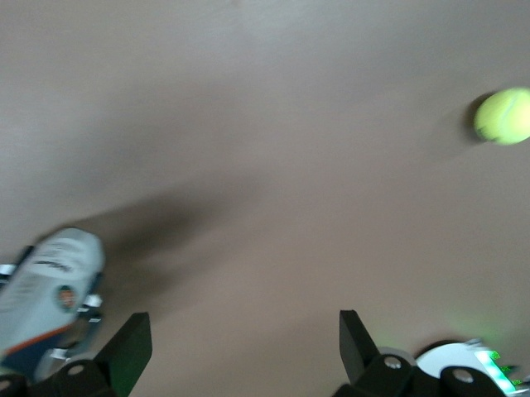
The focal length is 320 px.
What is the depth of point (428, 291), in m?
0.56
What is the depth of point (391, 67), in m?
0.39
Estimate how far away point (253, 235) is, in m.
0.46
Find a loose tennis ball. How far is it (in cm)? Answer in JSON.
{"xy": [504, 116], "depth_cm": 38.3}
